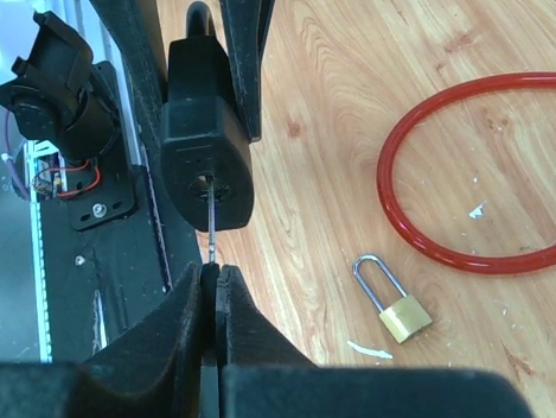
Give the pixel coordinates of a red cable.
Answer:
[498,265]

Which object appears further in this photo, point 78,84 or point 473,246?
point 78,84

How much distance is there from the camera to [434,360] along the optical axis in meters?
0.376

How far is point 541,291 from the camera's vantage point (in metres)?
0.380

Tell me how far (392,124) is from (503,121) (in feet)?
0.289

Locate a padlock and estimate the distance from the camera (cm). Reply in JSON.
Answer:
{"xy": [400, 311], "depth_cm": 38.2}

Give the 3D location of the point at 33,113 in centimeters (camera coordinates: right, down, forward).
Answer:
(-20.5, -8.0, 41.1)

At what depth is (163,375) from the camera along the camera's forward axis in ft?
0.229

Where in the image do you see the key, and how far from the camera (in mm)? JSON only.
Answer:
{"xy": [211, 214], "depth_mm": 175}

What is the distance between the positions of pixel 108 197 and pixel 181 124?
1.190ft

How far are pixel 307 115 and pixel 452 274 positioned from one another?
0.193 meters

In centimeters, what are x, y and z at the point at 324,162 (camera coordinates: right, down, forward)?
(4.0, -4.2, 46.0)

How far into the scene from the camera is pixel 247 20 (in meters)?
0.154

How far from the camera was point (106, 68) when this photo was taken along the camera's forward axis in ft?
1.844

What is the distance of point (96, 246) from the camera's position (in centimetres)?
47.5

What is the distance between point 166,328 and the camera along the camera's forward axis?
9.4cm

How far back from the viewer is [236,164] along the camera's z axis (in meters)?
0.162

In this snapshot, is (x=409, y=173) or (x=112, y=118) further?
(x=112, y=118)

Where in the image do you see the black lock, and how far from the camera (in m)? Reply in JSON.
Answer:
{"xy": [208, 156], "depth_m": 0.156}

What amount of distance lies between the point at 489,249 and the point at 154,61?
32.0 centimetres

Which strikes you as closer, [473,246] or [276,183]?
[473,246]
